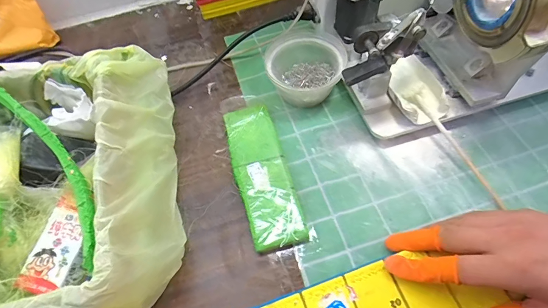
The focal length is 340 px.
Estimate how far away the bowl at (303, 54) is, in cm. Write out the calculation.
Edge pixels: (264, 64), (347, 64)
Actual span ≈ 10.8 cm
Apparent span = 347 - 264 = 83 px
Depth = focal length × actual span / apparent span = 340 × 10.8 / 83 = 44.2 cm
